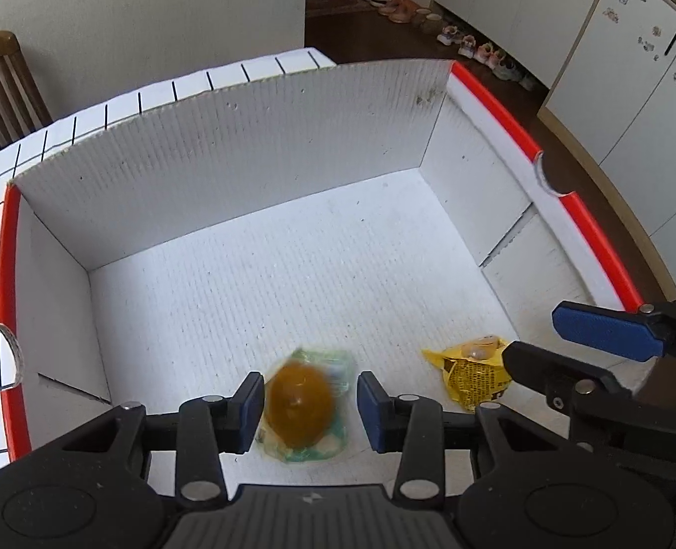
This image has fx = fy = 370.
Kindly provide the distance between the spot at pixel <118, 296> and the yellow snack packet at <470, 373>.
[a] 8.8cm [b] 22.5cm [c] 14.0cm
[b] 22.5cm
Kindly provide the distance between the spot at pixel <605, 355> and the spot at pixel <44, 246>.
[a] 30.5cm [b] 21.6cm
[a] 30.5cm
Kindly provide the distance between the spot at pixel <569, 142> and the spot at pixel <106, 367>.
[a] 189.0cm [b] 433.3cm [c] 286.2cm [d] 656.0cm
[a] 189.0cm
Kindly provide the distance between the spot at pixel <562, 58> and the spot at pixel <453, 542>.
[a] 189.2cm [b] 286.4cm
[a] 189.2cm
